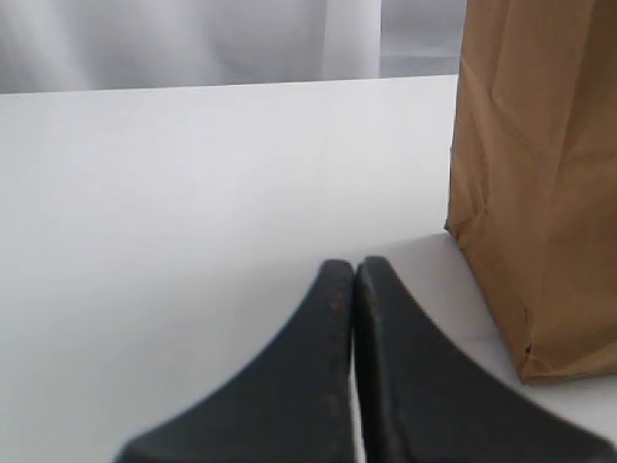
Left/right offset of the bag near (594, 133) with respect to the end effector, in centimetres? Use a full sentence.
The arm's lateral step to align the jaws with the bag near (594, 133) is 9.8 cm right.

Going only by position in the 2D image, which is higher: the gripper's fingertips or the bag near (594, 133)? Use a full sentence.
In the 2D image, the bag near (594, 133) appears higher than the gripper's fingertips.

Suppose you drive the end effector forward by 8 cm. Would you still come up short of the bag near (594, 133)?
Yes

